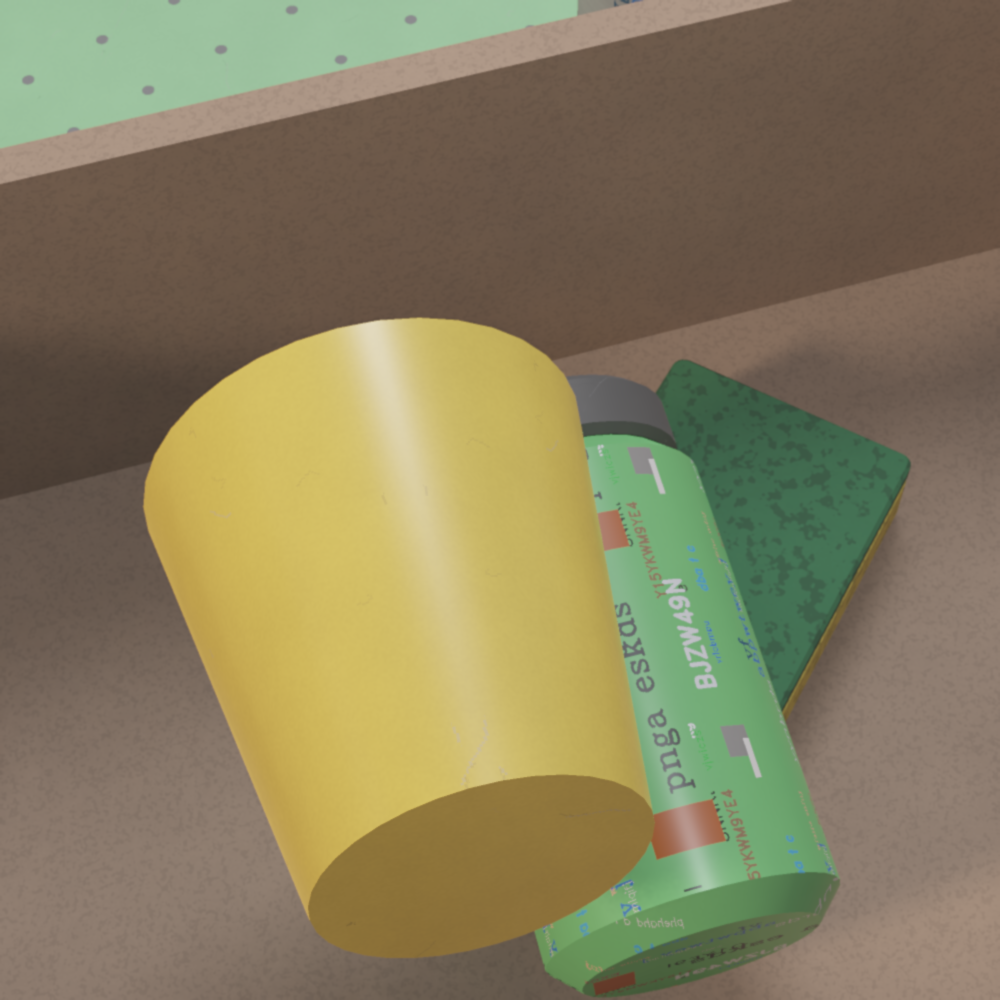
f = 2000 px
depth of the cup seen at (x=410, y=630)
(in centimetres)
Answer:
I'd say 32.5 centimetres.
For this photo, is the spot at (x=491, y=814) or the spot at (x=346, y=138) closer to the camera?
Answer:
Should be the spot at (x=491, y=814).
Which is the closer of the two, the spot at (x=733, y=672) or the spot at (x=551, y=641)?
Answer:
The nearer one is the spot at (x=551, y=641).
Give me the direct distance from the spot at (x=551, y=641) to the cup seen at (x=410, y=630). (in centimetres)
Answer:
Roughly 2.4 centimetres in a straight line.
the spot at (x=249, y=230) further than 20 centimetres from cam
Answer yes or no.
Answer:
yes
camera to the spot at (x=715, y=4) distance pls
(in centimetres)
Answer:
It's 44.3 centimetres away.
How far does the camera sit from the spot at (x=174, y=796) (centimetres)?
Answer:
Roughly 47.5 centimetres.
